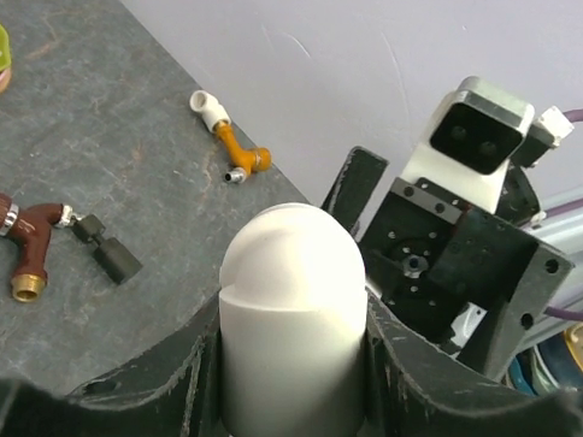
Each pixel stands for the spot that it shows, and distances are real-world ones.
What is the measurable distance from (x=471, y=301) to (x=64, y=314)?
0.333 m

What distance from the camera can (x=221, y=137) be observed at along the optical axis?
0.746 meters

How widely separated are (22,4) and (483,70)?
0.659m

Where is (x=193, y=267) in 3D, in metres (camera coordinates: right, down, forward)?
(-0.113, 0.057, 0.548)

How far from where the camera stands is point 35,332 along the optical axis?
14.98 inches

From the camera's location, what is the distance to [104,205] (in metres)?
0.515

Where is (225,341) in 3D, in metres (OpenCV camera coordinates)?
(-0.015, 0.028, 0.107)

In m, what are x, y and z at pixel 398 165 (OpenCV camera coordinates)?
(0.184, -0.091, 0.814)

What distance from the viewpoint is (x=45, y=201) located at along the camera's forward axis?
0.466m

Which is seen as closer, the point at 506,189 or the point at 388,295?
the point at 388,295

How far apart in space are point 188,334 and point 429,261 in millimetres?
203

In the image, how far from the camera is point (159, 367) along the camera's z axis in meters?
0.086

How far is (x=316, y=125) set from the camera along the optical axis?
2.729 feet

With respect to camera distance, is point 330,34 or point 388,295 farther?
point 330,34

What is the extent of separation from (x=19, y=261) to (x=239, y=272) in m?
0.360

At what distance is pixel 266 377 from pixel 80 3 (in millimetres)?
797

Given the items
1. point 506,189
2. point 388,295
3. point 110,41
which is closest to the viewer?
point 388,295

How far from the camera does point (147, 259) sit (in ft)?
1.667

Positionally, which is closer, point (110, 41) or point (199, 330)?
point (199, 330)

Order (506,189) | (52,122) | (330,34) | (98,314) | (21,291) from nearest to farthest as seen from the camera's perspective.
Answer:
(506,189)
(21,291)
(98,314)
(52,122)
(330,34)

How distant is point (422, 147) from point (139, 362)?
224 mm

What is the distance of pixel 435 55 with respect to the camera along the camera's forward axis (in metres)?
0.739

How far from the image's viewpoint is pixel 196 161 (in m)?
0.684
